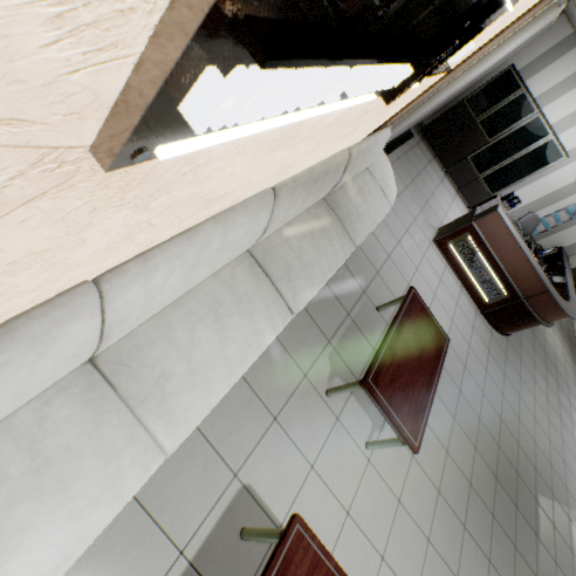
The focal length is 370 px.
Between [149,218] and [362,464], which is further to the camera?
[362,464]

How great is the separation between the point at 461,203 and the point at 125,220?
865 centimetres

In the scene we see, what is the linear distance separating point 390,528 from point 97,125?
12.6ft

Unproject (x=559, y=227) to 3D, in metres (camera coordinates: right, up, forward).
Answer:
(6.30, 1.40, 8.11)

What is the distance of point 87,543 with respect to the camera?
1.60 metres

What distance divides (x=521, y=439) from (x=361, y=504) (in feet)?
12.8

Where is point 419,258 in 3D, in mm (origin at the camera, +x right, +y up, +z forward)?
(2119, 491, 5811)

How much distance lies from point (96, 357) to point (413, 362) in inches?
110

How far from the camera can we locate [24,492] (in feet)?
4.92

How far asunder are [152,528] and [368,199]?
10.9ft

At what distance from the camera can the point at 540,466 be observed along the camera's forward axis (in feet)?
19.2

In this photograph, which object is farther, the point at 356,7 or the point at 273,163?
the point at 273,163

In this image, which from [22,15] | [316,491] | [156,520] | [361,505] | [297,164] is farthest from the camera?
[361,505]

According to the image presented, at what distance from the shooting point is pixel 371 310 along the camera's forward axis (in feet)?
14.5

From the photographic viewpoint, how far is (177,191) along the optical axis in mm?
1401

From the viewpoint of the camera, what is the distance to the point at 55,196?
84 centimetres

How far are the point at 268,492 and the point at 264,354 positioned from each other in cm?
98

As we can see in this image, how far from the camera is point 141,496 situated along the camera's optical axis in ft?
7.60

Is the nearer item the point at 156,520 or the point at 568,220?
the point at 156,520

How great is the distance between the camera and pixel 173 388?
1.98 meters

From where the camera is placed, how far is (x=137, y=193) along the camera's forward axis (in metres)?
1.15

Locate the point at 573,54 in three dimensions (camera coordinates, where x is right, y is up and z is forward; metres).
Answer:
(5.55, 4.54, 6.48)

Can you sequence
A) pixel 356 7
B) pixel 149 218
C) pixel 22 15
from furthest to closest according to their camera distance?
pixel 149 218, pixel 356 7, pixel 22 15
